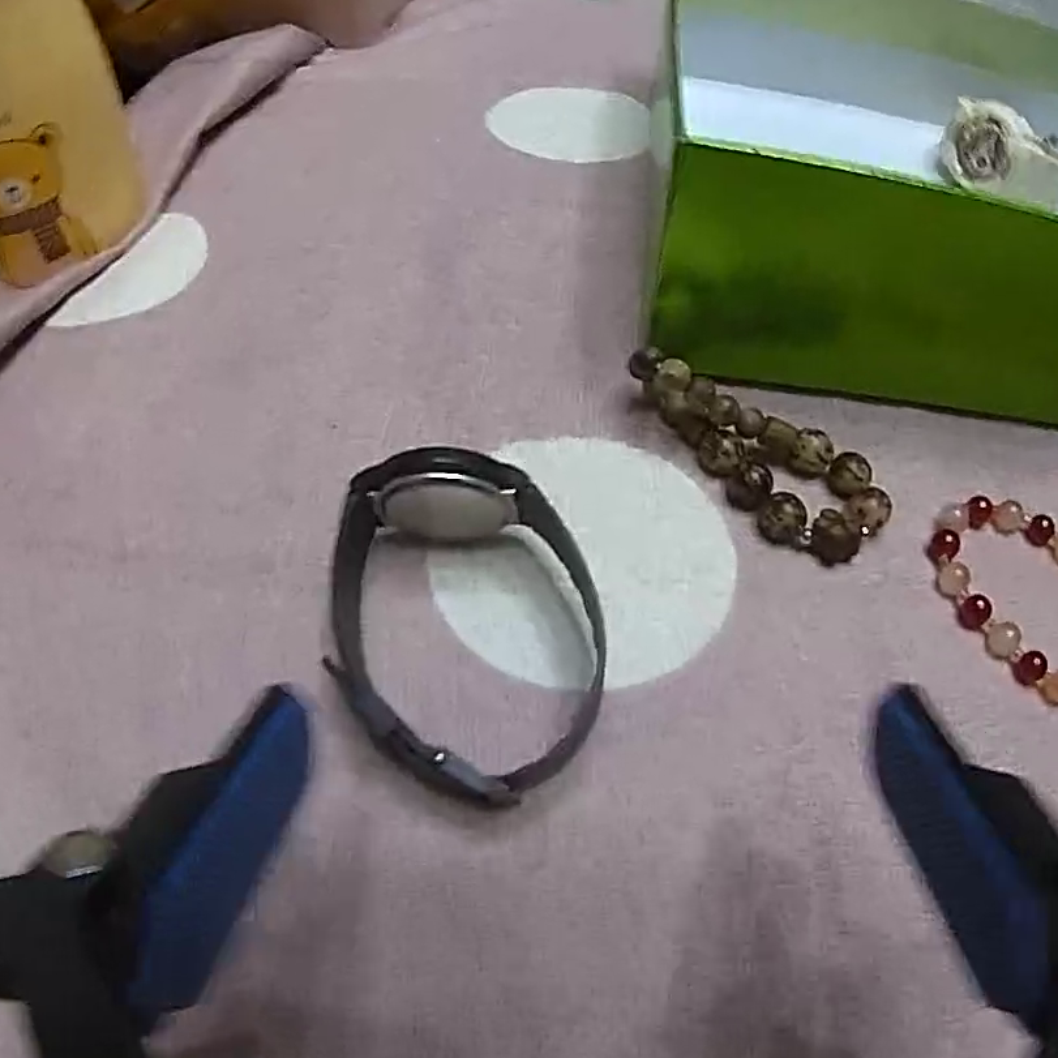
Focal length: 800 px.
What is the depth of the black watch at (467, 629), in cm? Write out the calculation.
Actual span ≈ 6.9 cm
Endpoints: (456, 798), (480, 454)
Span in the image = √((480 − 456)² + (798 − 454)²) = 345 px
Depth = focal length × actual span / span in the image = 800 × 6.9 / 345 = 16.0 cm
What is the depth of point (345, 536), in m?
0.159
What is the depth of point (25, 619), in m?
0.158
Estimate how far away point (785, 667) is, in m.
0.171
